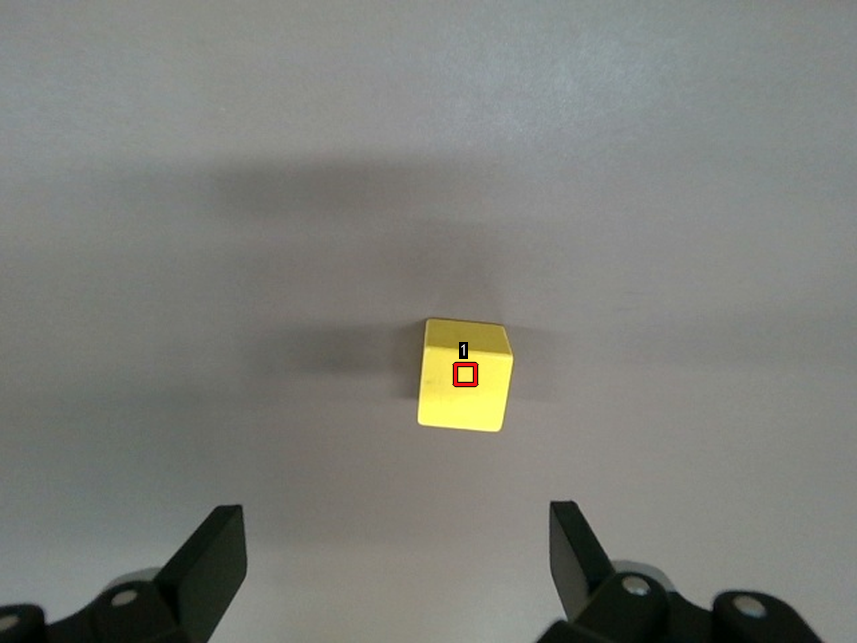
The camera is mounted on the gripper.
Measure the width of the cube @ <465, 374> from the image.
Around 4.8 cm, I'd say.

